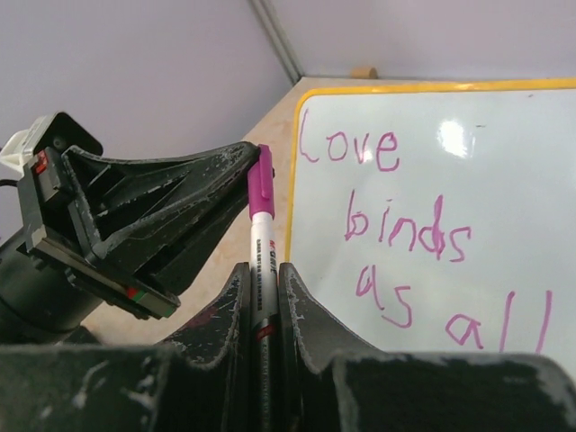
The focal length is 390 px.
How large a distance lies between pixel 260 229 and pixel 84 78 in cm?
66.6

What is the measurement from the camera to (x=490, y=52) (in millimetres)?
583

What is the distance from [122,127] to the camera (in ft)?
2.39

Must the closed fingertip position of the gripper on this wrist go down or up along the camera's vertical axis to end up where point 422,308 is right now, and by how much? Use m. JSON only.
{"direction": "down", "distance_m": 0.049}

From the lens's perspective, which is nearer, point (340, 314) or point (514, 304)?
point (514, 304)

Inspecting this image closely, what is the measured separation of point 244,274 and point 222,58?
796 millimetres

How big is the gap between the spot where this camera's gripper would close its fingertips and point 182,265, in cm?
6.0

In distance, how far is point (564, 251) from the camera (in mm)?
227

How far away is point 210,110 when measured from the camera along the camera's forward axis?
2.744ft

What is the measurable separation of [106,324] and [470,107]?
2.028 feet

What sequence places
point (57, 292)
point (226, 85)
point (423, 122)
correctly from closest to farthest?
point (57, 292), point (423, 122), point (226, 85)

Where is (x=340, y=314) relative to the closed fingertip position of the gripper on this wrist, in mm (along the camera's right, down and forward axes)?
(55, 70, 211)

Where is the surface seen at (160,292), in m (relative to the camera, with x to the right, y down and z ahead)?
(-0.063, 0.038, 0.192)

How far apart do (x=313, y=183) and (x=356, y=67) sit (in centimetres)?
52.5

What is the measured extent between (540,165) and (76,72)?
0.70 metres

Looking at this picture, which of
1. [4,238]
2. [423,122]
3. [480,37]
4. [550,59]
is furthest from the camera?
[4,238]

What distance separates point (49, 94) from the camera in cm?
63.8

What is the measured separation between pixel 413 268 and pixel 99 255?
0.744ft

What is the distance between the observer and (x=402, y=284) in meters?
0.31

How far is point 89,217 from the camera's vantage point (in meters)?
0.17

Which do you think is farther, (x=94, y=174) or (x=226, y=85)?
(x=226, y=85)

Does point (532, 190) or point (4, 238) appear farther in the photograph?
point (4, 238)

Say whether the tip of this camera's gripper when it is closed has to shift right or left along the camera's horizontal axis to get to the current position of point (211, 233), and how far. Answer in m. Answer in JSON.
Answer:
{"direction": "left", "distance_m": 0.030}

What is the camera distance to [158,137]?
2.555 ft

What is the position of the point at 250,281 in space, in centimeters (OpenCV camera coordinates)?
(-1.1, 1.9, 11.6)

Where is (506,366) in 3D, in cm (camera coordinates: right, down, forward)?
(1.9, 1.3, 3.3)

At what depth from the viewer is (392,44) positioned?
0.69 m
